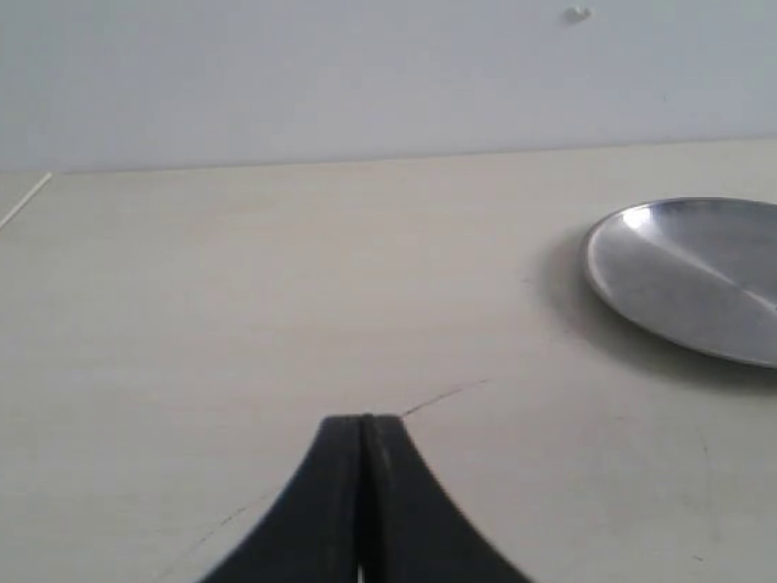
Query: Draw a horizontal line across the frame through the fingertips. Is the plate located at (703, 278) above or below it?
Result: In the frame, the plate located at (703, 278) is above the fingertips.
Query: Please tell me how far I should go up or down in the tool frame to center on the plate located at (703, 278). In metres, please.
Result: Shift 0.091 m down.
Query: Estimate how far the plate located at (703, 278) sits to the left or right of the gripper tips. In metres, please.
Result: Close to 0.232 m right.
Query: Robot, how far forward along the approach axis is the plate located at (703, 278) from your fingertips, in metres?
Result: Estimated 0.341 m.
